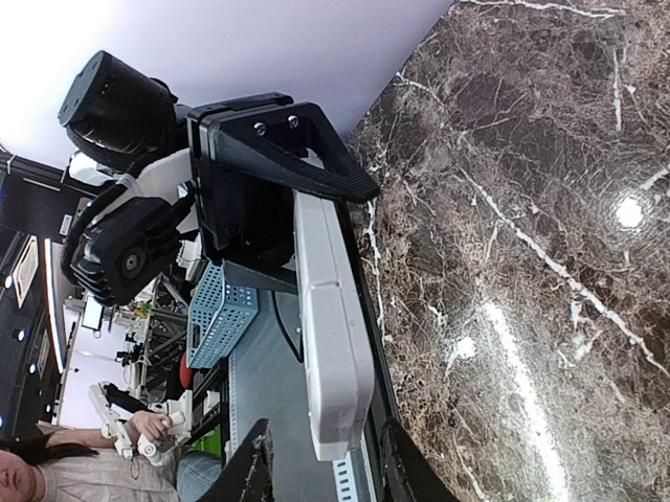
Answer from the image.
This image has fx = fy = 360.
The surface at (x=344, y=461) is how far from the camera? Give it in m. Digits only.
0.376
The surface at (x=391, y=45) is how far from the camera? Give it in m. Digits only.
0.503
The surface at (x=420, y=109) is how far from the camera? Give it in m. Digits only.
0.445
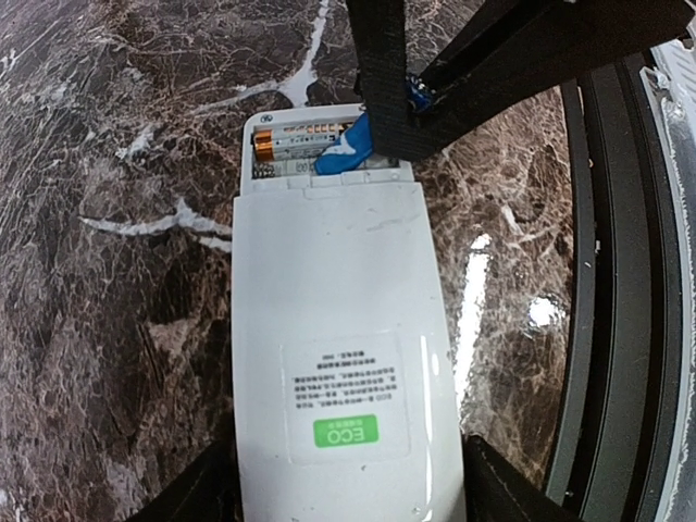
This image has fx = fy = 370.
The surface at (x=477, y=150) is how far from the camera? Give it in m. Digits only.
0.125
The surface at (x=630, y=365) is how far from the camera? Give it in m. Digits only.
0.100
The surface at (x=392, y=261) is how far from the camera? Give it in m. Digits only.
0.095
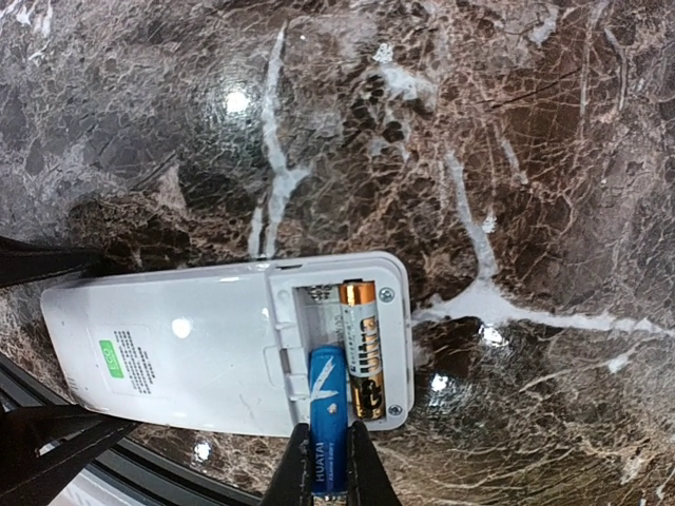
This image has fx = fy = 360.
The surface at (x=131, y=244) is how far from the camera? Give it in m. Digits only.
0.119
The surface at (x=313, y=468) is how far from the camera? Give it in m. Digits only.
0.080
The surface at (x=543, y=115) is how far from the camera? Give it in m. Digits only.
0.083
